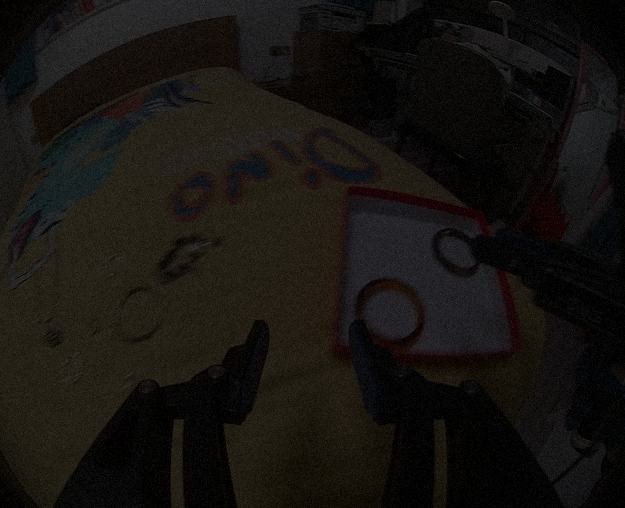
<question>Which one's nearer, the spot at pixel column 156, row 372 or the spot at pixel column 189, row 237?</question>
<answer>spot at pixel column 156, row 372</answer>
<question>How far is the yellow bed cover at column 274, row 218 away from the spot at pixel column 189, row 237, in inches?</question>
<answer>4.4</answer>
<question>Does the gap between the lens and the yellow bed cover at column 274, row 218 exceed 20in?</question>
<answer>no</answer>
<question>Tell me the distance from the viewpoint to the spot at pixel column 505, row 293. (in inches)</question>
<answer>8.0</answer>
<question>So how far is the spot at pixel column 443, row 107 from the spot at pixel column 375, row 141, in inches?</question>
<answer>18.7</answer>
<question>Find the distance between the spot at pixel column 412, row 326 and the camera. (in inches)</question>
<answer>8.6</answer>
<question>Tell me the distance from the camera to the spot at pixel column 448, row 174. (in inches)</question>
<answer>53.4</answer>
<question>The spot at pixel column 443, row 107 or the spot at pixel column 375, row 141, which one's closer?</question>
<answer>spot at pixel column 375, row 141</answer>
